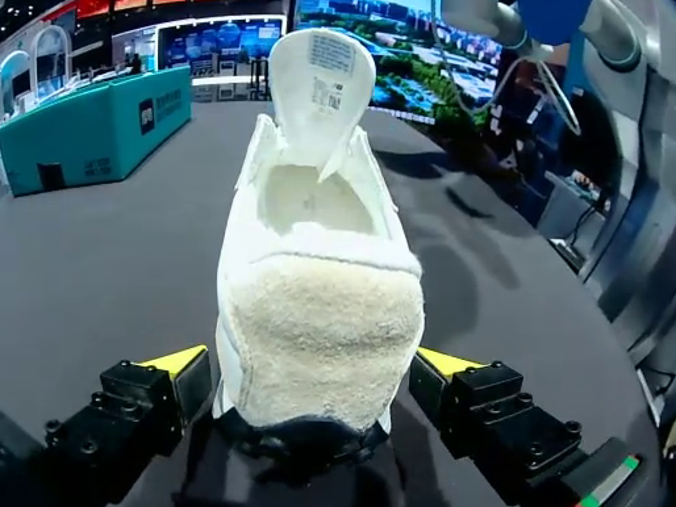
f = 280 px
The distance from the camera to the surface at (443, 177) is 43.7 cm.
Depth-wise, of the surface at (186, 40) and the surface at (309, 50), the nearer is the surface at (309, 50).
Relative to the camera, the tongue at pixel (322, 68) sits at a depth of 14.5 cm.
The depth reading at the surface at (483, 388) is 6.8 cm.
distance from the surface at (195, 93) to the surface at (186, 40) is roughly 155.8 cm
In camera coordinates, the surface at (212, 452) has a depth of 10.3 cm.
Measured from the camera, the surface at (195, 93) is 424.8 cm away.
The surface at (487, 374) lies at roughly 7.5 cm from the camera.
